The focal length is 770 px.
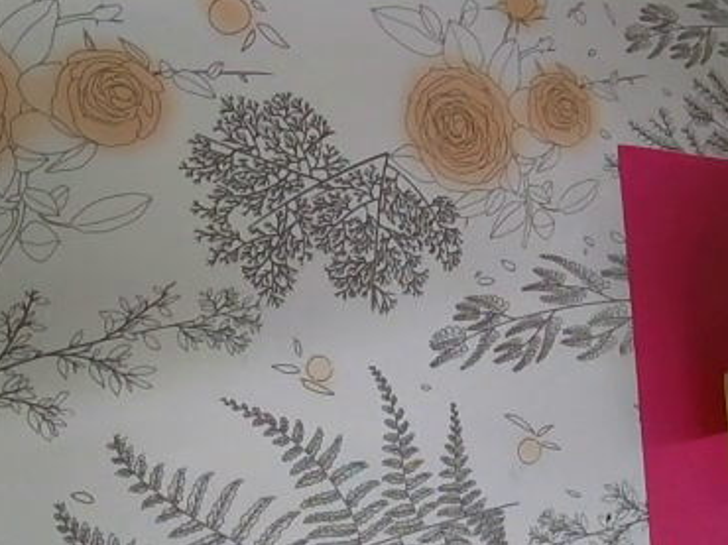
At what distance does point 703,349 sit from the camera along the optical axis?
0.272 m

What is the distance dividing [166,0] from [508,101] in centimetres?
11.2

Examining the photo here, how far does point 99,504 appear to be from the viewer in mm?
183

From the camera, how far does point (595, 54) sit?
0.899ft

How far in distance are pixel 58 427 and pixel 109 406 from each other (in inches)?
0.50

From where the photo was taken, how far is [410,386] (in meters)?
0.222

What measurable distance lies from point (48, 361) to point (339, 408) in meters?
0.076

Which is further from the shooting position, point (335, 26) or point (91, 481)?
point (335, 26)

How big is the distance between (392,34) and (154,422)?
0.136 meters

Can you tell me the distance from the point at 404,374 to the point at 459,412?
21 millimetres

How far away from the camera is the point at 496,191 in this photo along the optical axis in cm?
24.6

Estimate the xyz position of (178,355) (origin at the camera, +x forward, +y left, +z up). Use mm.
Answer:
(196, 48, -21)

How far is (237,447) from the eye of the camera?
19.8cm

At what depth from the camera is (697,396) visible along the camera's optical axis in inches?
10.55

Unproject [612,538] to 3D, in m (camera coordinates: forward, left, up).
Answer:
(0.243, -0.080, -0.086)

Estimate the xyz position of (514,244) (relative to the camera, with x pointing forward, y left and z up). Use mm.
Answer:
(246, -48, 9)

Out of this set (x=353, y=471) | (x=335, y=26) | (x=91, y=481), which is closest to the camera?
(x=91, y=481)

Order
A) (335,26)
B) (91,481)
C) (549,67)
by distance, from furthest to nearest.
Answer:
(549,67) > (335,26) > (91,481)

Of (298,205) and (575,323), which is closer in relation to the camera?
(298,205)

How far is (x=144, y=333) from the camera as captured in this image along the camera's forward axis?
194mm

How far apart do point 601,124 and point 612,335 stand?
0.074 metres

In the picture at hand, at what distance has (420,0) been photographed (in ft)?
0.807

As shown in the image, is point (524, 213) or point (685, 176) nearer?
point (524, 213)
